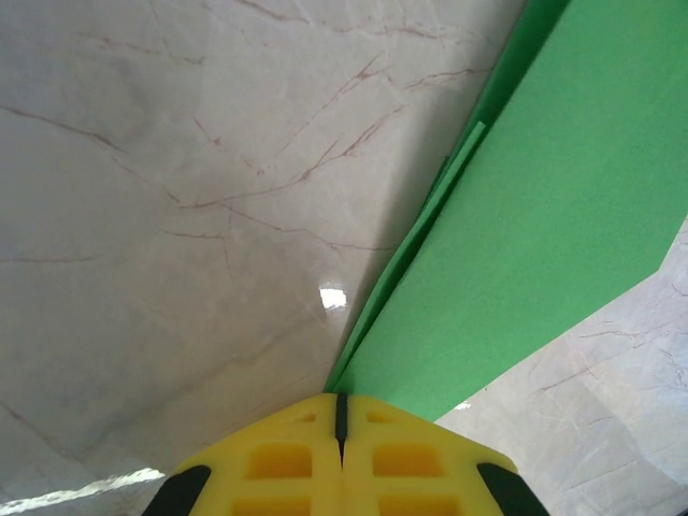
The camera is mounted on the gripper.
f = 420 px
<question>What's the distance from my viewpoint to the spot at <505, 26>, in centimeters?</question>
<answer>7.6 centimeters</answer>
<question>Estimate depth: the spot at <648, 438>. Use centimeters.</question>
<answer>21.1 centimeters</answer>
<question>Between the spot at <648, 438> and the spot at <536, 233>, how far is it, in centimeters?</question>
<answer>17.9 centimeters</answer>
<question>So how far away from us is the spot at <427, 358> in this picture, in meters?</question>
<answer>0.101 meters</answer>
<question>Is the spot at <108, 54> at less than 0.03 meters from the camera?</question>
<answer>no</answer>
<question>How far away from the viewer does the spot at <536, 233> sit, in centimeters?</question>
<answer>10.5 centimeters</answer>
